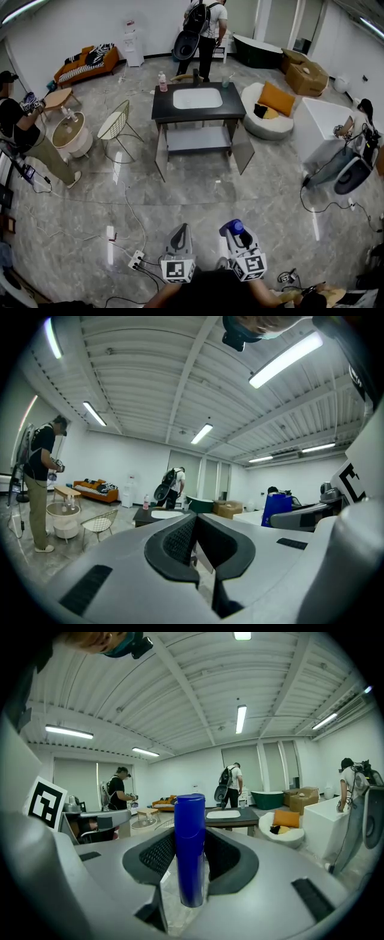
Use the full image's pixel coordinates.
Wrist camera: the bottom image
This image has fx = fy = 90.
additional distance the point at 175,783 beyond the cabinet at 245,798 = 5.1 ft
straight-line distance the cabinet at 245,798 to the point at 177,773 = 10.5 ft
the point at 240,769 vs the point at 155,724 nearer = the point at 155,724
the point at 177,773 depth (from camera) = 14.5 ft
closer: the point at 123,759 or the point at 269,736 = the point at 269,736
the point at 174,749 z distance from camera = 13.2 ft
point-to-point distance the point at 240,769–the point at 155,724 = 11.1 ft
